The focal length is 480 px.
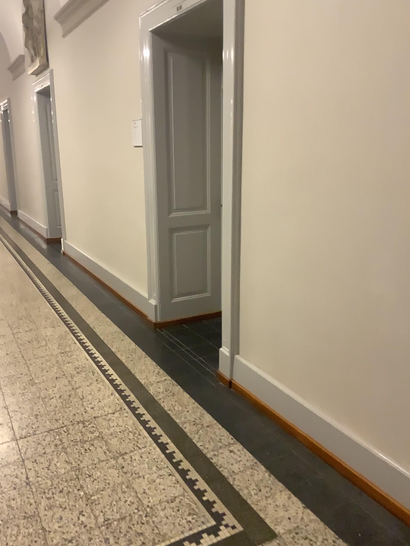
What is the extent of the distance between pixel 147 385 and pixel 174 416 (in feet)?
1.41

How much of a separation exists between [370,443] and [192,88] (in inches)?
115

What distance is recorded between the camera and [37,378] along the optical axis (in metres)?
3.17

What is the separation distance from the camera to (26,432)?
258 centimetres

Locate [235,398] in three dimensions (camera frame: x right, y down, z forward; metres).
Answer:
(0.19, 0.77, 2.93)

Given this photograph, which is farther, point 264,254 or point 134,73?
point 134,73

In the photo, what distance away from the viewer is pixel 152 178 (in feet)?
12.5

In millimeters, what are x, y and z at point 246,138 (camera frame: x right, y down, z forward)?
(234, -761, 2667)

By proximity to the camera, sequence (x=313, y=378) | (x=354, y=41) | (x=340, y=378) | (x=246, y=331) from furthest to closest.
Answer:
(x=246, y=331) > (x=313, y=378) > (x=340, y=378) > (x=354, y=41)

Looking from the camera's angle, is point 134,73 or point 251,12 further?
point 134,73

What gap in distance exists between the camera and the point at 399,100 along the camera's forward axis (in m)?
1.75

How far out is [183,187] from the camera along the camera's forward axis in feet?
13.0

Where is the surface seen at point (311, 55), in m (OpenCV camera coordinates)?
(0.48, -0.98, 2.13)

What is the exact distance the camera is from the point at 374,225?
76.6 inches

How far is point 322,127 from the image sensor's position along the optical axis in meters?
2.13

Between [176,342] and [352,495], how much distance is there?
196 cm

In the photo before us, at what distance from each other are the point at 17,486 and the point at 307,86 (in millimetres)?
2252

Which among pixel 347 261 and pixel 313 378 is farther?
pixel 313 378

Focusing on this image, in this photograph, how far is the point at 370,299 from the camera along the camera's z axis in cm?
202

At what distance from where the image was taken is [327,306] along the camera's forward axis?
7.43 feet

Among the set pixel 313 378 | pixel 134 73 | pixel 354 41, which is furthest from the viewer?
pixel 134 73

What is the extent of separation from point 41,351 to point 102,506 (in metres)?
1.77

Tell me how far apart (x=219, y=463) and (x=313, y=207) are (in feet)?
4.30
